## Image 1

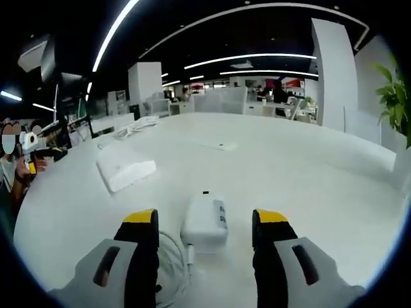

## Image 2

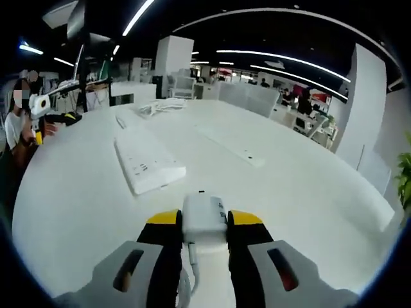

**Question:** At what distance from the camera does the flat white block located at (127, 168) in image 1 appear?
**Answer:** 7.6 in.

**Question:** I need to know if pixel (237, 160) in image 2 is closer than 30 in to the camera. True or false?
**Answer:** True.

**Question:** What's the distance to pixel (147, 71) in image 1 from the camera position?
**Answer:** 153.8 in.

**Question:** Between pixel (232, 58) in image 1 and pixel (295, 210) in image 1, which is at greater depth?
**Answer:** Pixel (232, 58) in image 1.

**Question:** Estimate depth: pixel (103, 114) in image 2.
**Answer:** 18.9 in.

